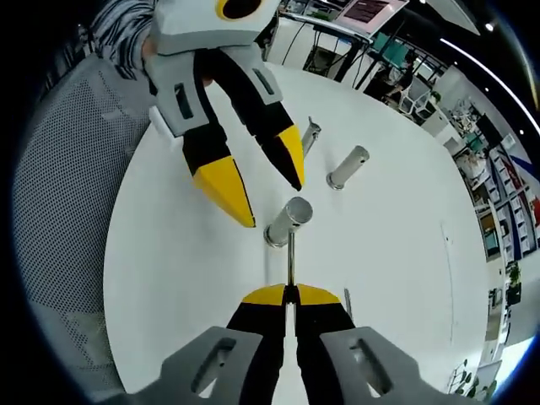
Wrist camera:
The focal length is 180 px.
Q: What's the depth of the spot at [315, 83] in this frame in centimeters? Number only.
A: 37
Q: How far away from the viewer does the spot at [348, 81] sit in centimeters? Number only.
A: 147
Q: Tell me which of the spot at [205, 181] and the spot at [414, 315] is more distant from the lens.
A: spot at [414, 315]
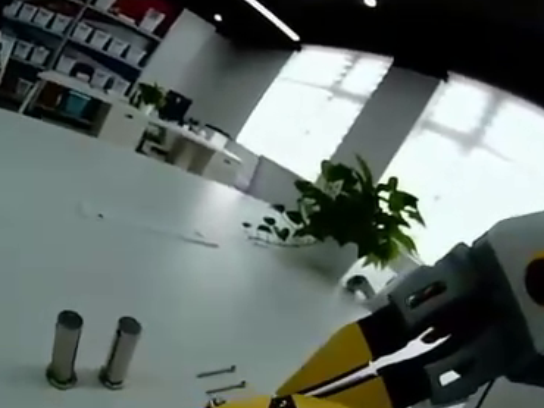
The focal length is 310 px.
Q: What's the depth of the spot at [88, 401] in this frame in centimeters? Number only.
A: 17
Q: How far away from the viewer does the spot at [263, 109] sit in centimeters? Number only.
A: 460
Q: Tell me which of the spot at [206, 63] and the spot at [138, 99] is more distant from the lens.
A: spot at [206, 63]
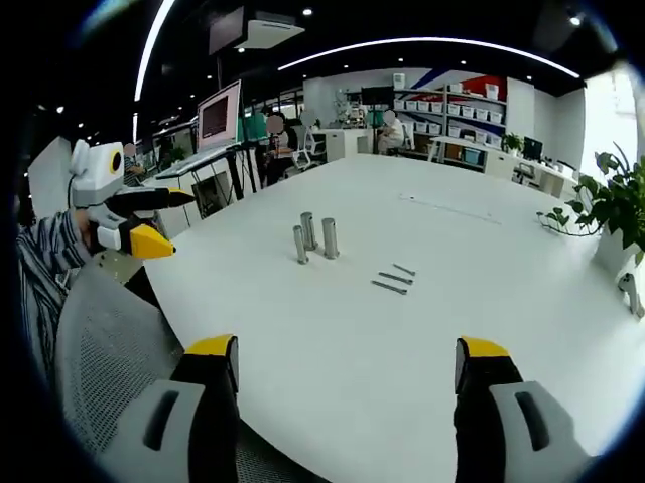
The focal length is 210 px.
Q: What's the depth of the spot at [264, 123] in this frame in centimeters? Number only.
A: 159
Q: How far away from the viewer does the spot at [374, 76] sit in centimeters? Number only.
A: 440
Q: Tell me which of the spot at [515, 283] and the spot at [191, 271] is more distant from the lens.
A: spot at [191, 271]
